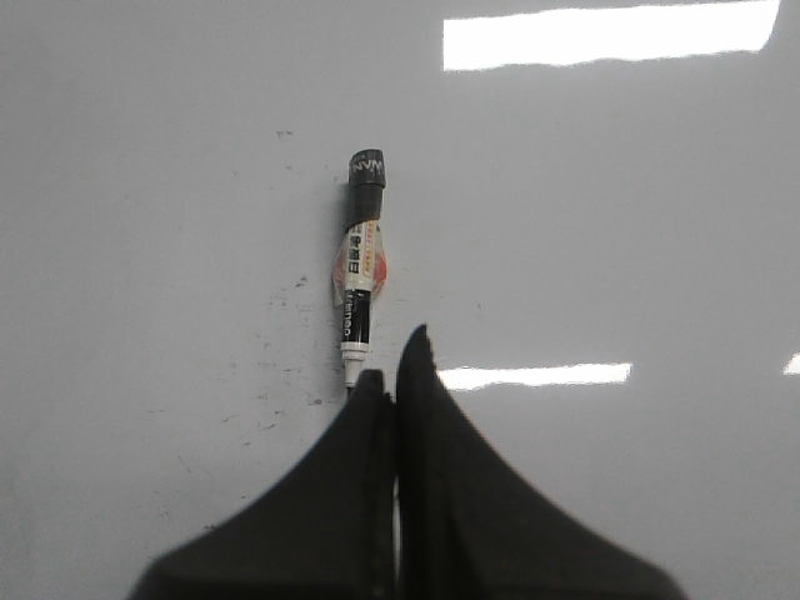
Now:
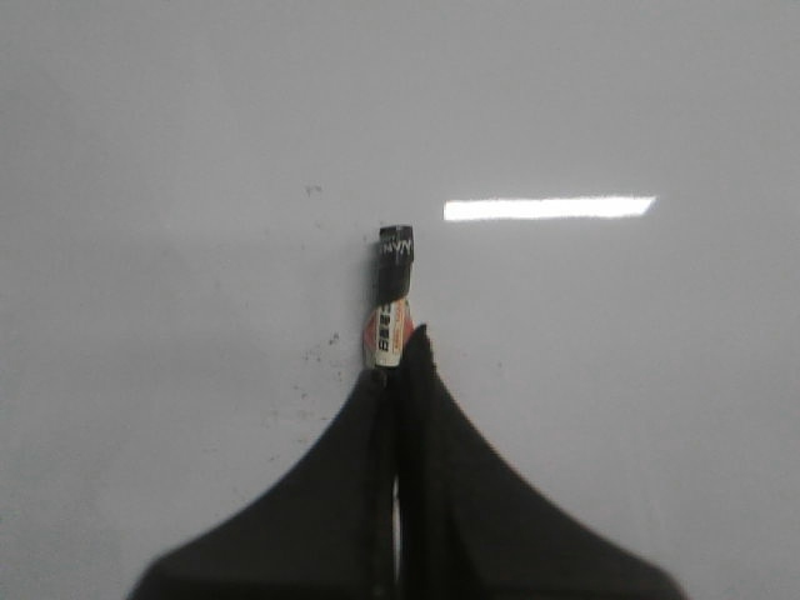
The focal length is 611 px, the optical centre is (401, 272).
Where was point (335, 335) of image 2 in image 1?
[303, 277]
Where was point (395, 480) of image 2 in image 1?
on the gripper
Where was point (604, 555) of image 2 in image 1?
on the gripper
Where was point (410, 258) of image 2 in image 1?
[381, 180]
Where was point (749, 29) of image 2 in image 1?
out of view
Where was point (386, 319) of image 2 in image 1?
[356, 240]
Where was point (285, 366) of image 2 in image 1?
[247, 313]
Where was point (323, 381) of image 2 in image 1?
[288, 328]
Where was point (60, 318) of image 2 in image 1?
out of view
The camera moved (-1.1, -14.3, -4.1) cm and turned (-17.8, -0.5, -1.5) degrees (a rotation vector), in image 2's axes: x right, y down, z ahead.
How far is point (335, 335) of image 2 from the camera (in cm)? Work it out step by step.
Same point in image 1: (303, 277)
Lens distortion: small
With the camera's turn undone = (303, 277) rotated by (17.8, 0.5, 1.5) degrees = (306, 79)
Shift in y = 79 - 335 = -256 px
Pixels from centre = 79 - 272 = -193 px
Depth = (focal length * move down - pixels from centre * move ahead) / shift = (611 * (-14.3) - (-193) * (-4.1)) / (-256) = (-8737.3 - 791.3) / (-256) = -9528.6 / (-256) = 37.2 cm
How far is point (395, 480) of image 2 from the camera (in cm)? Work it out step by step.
Same point in image 1: it moves with the camera, so can't triangulate
Depth ≈ 10.4 cm
